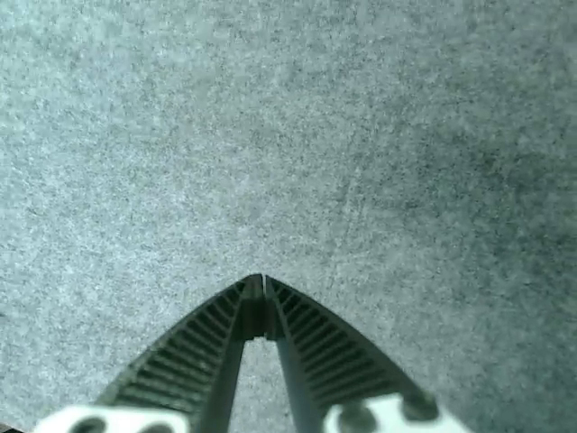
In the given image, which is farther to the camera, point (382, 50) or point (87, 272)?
point (87, 272)

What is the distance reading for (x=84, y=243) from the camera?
0.961 feet

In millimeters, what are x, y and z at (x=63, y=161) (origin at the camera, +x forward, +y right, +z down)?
(294, -161, -40)

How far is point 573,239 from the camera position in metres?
0.25

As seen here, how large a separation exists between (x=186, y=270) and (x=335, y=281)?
4.08 inches

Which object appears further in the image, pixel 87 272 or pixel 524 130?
pixel 87 272

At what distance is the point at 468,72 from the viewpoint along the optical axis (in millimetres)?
254

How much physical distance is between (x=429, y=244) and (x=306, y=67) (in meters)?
0.14

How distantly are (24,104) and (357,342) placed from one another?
12.07 inches

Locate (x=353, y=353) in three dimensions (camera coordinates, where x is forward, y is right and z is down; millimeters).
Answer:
(98, 16, 33)

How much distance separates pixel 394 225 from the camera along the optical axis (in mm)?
263

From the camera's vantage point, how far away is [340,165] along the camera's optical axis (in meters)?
0.27

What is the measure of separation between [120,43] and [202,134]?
0.286ft

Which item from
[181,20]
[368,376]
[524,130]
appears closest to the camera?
[368,376]

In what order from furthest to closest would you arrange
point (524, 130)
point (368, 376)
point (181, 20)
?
point (181, 20)
point (524, 130)
point (368, 376)

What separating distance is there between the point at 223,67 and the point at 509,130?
0.617ft

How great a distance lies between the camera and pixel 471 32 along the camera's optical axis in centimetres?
25.4

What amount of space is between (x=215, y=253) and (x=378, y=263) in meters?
0.11

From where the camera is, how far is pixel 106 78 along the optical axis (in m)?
0.29

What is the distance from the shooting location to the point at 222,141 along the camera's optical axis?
0.28 m

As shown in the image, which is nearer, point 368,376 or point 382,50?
point 368,376

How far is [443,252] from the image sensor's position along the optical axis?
25.9 cm

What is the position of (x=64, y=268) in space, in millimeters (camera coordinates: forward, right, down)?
(295, -161, 37)
